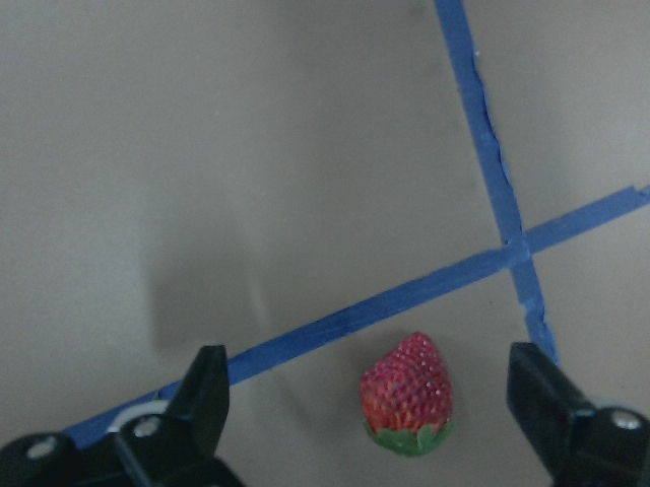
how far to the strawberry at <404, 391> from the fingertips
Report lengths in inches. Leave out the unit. 0.7
